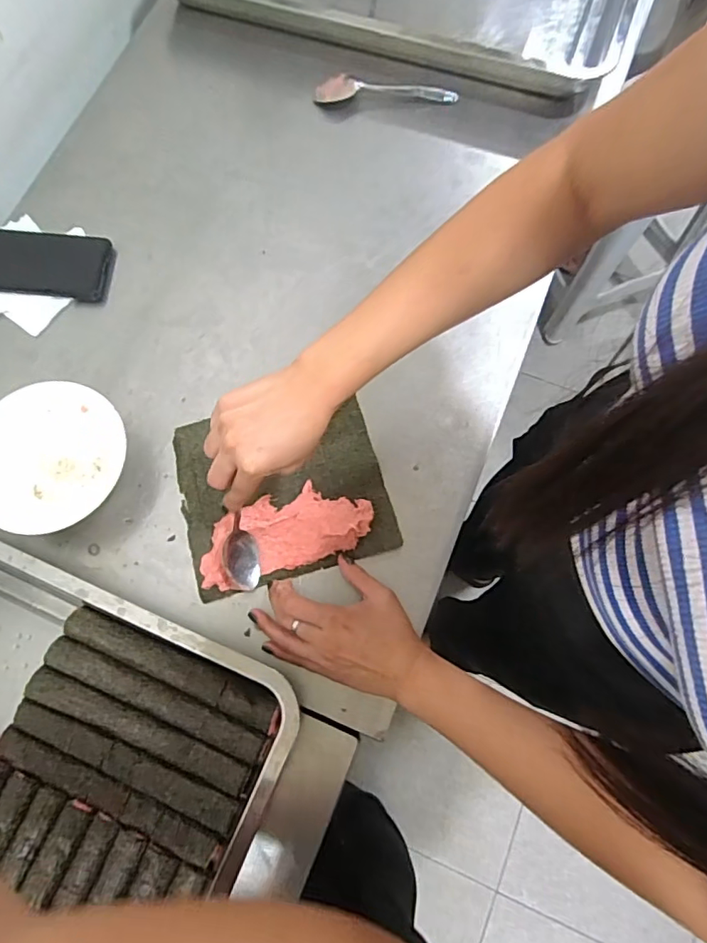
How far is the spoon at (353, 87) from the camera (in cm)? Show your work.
Opposite edges: (314, 95), (457, 93)
Physical size across the view ≈ 17.4 cm
Size in the image = √((457 - 314)² + (95 - 93)²) = 143 px
Focal length ≈ 510 px
Depth = focal length · physical size / size in the image = 510 · 17.4 / 143 = 62.1 cm
